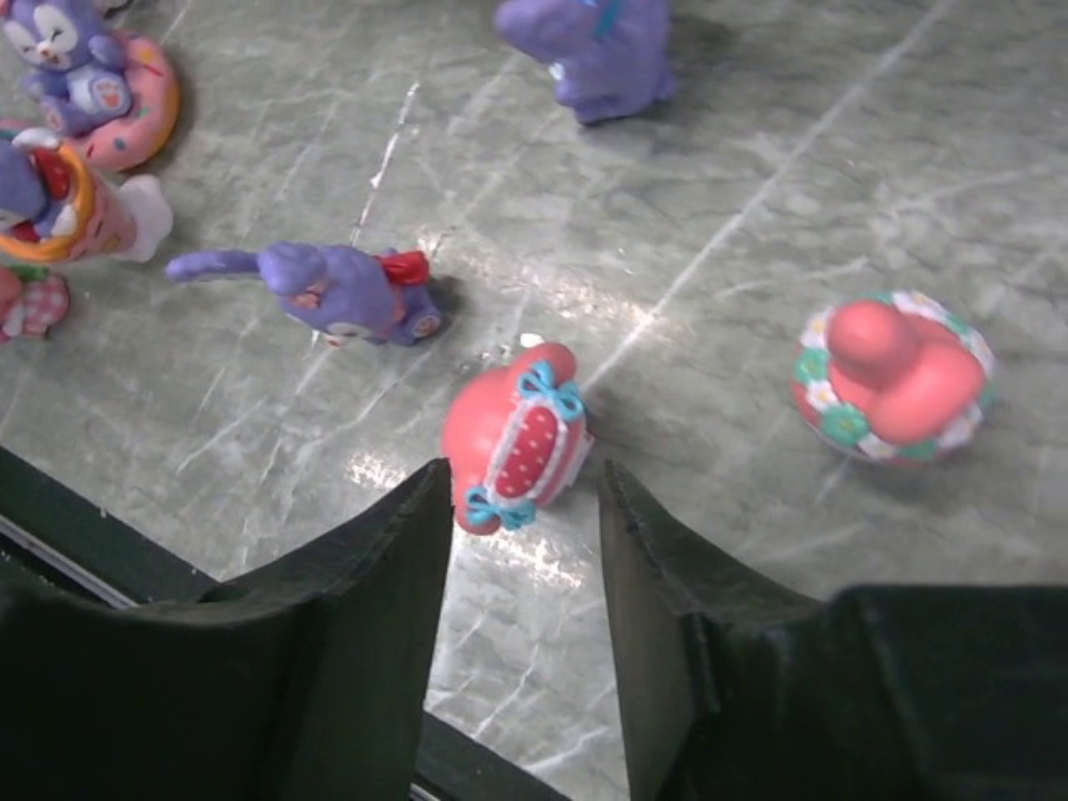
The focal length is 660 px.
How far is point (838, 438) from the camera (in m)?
0.15
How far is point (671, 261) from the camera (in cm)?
21.8
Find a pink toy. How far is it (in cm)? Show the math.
Pixel: (518, 443)
Edges: (501, 368), (532, 520)
Apparent size = √((532 − 501)² + (520 − 368)²) = 155 px
Physical size ≈ 4.2 cm
Distance from the camera = focal length × physical size ÷ apparent size = 660 × 4.2 ÷ 155 = 17.9 cm
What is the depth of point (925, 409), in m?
0.14
